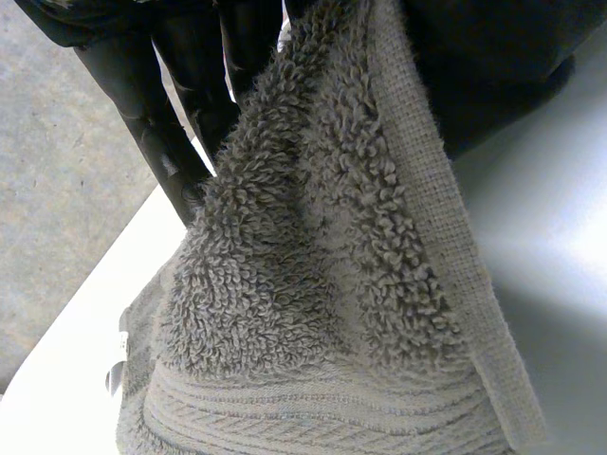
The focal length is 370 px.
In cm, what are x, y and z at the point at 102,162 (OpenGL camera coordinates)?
(-34.7, 11.8, -63.7)

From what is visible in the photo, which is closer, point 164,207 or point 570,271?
point 570,271

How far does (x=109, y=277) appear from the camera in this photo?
1.929 ft

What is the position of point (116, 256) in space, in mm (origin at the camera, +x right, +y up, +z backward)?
(-314, -43, -619)

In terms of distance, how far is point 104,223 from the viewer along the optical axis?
2.146ft

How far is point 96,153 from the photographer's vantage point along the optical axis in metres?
0.630

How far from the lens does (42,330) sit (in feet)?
2.065

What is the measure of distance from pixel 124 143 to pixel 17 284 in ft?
0.951

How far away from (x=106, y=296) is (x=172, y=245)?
133mm

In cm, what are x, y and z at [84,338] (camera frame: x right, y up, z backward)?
(-30.8, -15.2, -51.8)

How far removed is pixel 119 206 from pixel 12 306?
0.230 meters

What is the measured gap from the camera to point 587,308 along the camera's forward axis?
25.6cm

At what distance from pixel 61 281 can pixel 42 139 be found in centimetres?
23.6

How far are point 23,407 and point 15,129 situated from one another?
1.336 feet

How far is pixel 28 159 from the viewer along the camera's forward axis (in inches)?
22.96

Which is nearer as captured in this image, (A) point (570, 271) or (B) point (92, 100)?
(A) point (570, 271)

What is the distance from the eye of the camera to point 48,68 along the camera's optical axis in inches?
22.75

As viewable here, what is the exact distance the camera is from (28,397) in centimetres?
51.2

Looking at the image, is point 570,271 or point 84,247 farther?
point 84,247

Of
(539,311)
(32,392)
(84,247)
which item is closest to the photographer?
(539,311)

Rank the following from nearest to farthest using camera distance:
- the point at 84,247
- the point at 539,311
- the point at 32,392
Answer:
the point at 539,311
the point at 32,392
the point at 84,247

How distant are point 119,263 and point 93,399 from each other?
23.1 centimetres

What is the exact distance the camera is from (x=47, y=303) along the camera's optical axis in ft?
2.060
